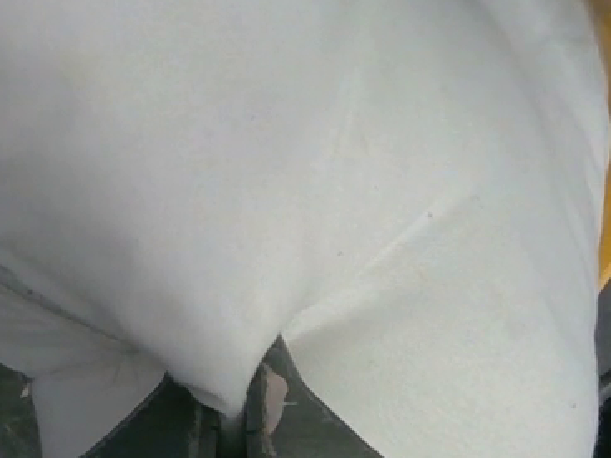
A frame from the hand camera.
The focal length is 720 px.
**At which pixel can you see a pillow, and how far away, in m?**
(193,140), 0.13 m

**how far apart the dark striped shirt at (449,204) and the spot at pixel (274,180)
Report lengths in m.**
This image doesn't seem to have a dark striped shirt in it.

